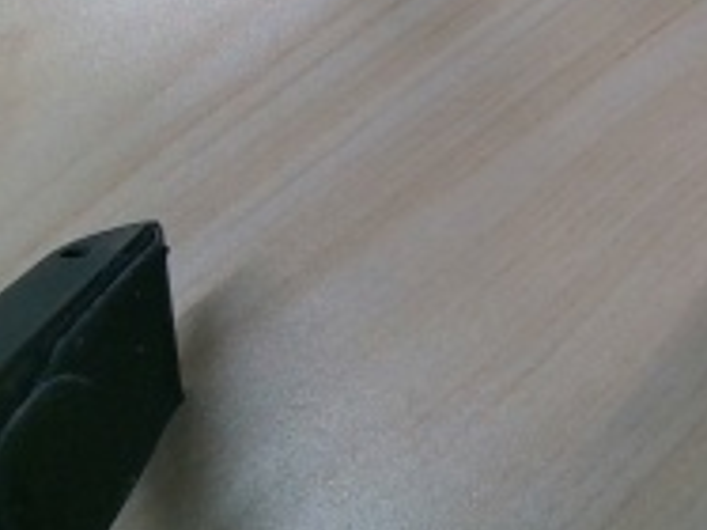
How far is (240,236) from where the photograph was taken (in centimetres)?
11.4

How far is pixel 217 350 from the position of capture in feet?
0.35

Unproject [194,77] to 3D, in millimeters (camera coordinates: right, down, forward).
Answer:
(-24, -28, 125)

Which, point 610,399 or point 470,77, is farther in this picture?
point 470,77

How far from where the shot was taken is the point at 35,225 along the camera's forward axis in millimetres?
117

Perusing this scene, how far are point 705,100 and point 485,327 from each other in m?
0.05

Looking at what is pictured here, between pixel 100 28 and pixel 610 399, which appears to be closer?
pixel 610 399

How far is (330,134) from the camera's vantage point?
11.9cm

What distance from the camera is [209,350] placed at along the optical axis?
108mm

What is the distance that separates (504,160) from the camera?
0.12 metres

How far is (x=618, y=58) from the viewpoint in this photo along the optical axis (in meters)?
0.12

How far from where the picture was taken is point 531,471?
0.10m

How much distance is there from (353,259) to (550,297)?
0.03 metres

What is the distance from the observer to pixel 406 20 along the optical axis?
12.7cm

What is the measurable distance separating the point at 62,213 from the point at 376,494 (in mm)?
58

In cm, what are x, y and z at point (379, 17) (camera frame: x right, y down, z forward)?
(0.4, -3.9, 12.8)

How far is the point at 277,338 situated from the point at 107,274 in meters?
0.03

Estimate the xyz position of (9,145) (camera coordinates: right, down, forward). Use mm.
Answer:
(-49, -17, 123)

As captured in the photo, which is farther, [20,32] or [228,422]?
[20,32]

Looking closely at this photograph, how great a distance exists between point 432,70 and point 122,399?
0.07 m
